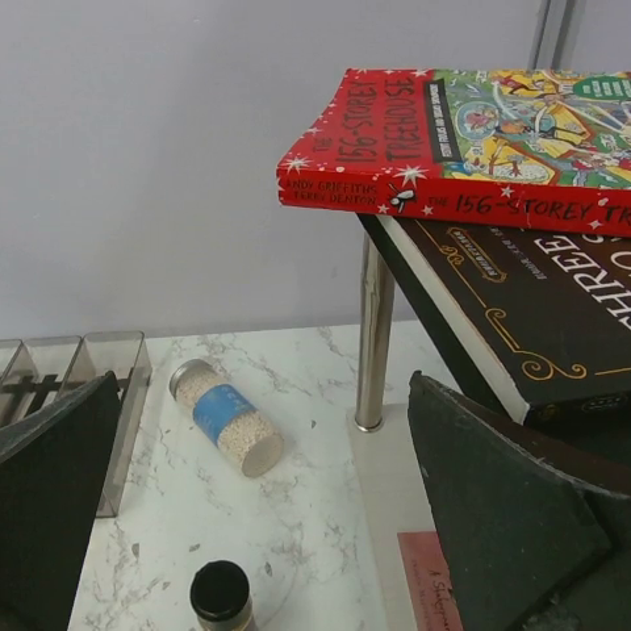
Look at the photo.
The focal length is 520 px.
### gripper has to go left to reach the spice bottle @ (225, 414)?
Yes.

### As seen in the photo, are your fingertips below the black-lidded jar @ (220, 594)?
No.

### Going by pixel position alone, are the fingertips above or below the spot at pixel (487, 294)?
Below.

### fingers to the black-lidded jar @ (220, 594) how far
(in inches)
10.3 inches.

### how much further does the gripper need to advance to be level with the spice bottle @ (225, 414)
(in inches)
7.5 inches.

